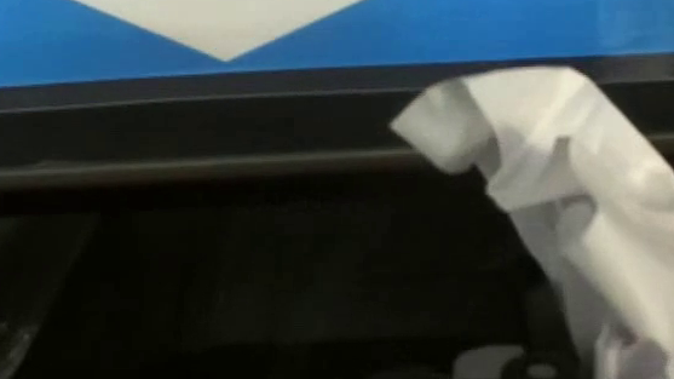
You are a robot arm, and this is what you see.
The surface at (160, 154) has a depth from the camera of 8.0 in.
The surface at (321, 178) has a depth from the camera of 7.9 in.
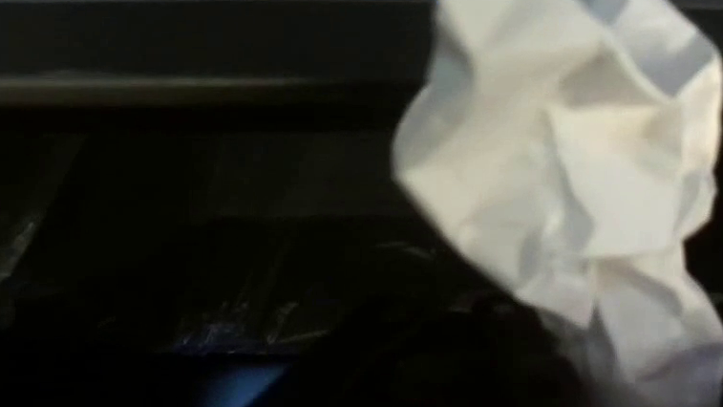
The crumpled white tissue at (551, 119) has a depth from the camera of 4.6 in.
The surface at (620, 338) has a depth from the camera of 4.4 in.
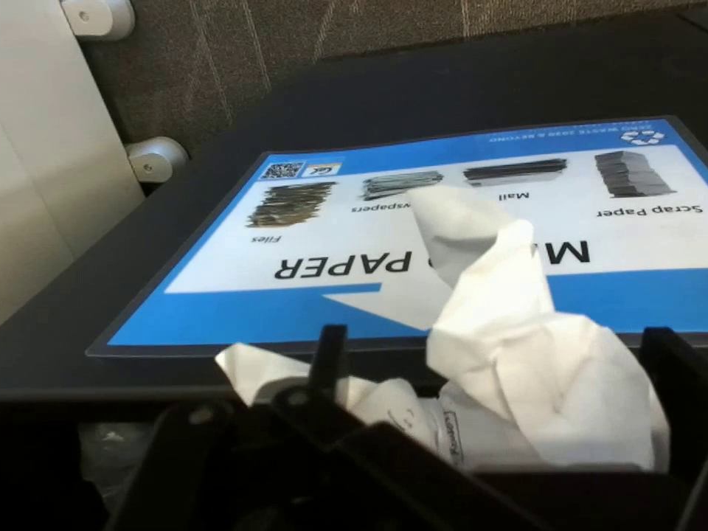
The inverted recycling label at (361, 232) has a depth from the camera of 11.4 in.
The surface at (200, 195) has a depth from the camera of 14.9 in.
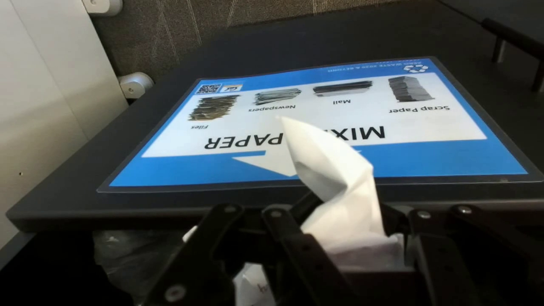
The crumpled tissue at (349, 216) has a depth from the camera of 5.3 in.
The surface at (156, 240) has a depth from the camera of 11.9 in.
